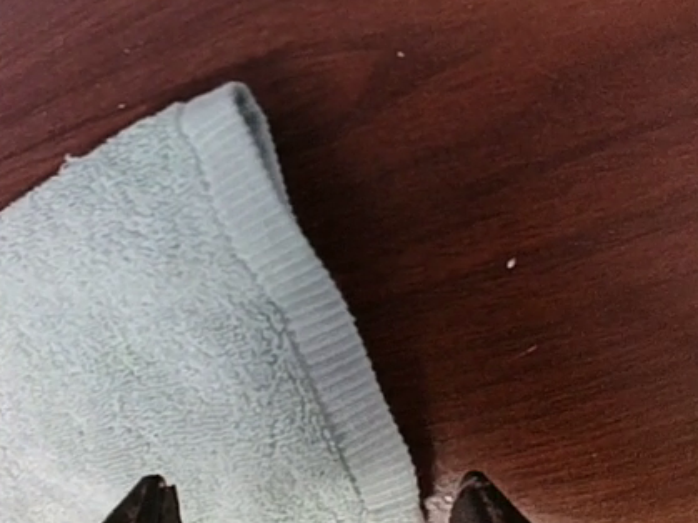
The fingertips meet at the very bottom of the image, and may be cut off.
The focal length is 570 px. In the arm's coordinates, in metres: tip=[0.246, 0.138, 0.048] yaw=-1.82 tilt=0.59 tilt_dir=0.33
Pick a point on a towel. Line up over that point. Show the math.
Towel: at (145, 320)
Going straight down, the gripper lands at: (352, 454)
Gap right in the image ≈ -0.052 m
Gap up in the image ≈ 0.028 m
Image right, in the arm's axes = (cos(yaw), sin(yaw)) = (cos(-1.82), sin(-1.82)) = (-0.247, -0.969)
Image up, in the arm's axes = (-sin(yaw), cos(yaw)) = (0.969, -0.247)
Move = gap right × image right + gap up × image up = -0.052 × (-0.247, -0.969) + 0.028 × (0.969, -0.247) = (0.040, 0.043) m
Goal = tip + move = (0.246, 0.138) + (0.040, 0.043) = (0.286, 0.181) m
Distance to move = √(0.040² + 0.043²) = 0.059 m
Lined up before moving (within 0.02 m)? 0.059 ≥ 0.02, so no
